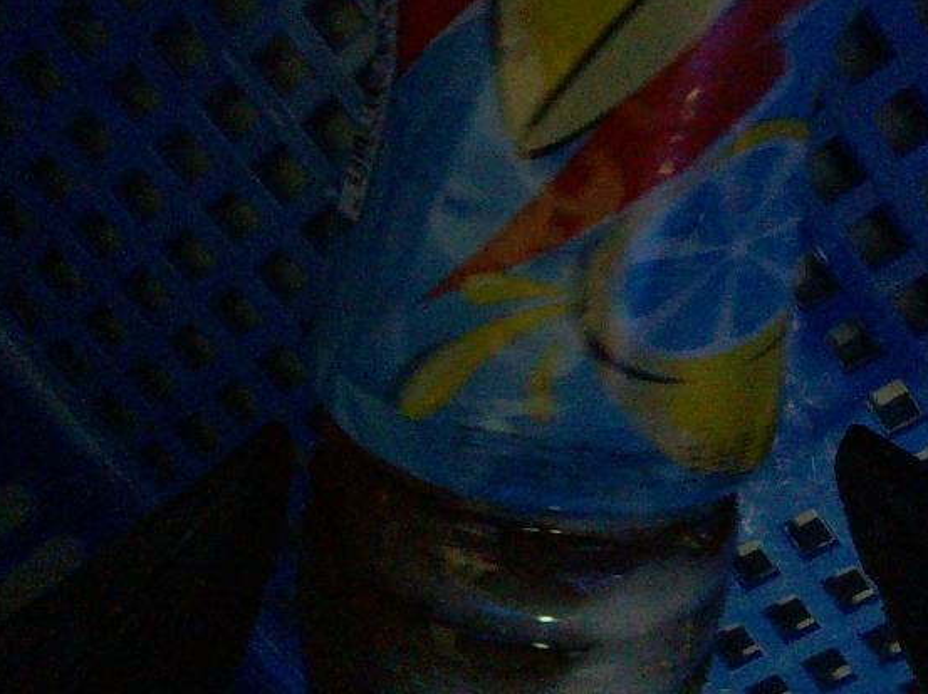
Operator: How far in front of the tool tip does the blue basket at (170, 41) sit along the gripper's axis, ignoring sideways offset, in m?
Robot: 0.062 metres
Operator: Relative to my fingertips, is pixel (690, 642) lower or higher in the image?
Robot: lower
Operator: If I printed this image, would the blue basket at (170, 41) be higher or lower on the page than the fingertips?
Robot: higher
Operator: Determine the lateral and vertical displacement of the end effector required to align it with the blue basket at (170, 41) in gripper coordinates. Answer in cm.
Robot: left 7.4 centimetres / up 4.9 centimetres
